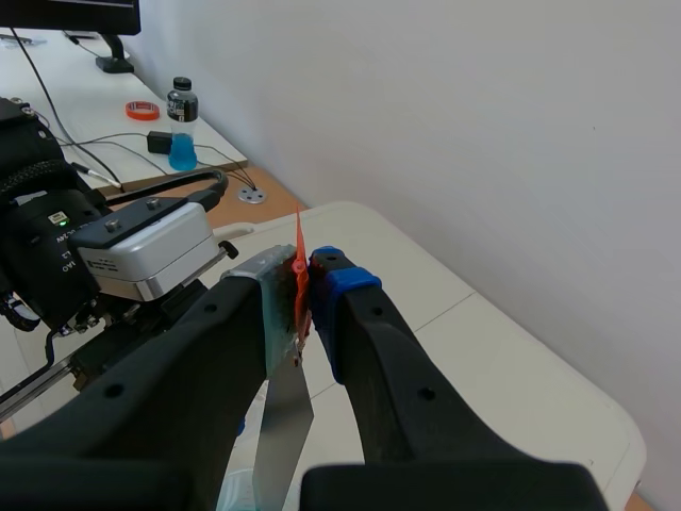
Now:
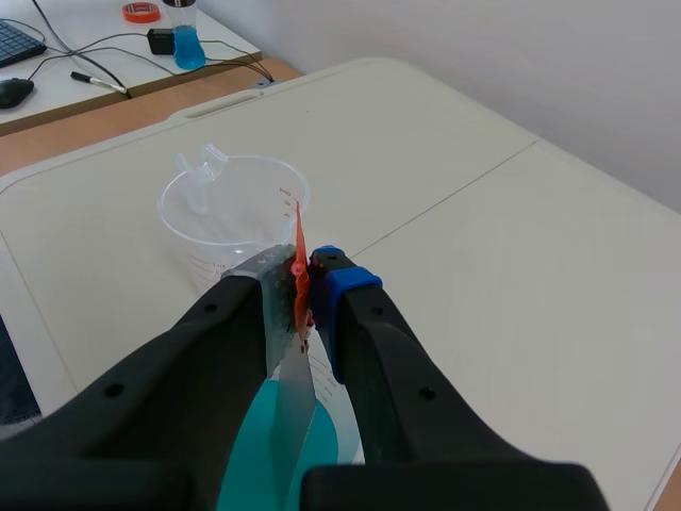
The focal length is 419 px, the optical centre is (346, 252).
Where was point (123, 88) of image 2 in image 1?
[118, 183]
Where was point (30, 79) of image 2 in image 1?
hidden
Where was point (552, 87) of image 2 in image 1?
[489, 242]
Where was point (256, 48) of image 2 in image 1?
[243, 156]
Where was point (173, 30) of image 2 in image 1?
[173, 136]
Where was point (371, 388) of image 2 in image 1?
on the gripper
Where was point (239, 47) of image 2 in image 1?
[229, 154]
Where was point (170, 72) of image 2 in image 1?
[163, 172]
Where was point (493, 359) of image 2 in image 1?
hidden
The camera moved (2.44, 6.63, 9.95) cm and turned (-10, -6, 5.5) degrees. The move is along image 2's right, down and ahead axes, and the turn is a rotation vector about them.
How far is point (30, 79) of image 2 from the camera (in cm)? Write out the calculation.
Match in image 1: hidden, so can't triangulate
Depth ≈ 87.0 cm
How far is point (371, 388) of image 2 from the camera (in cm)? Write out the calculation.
Match in image 1: it moves with the camera, so can't triangulate
Depth ≈ 7.8 cm
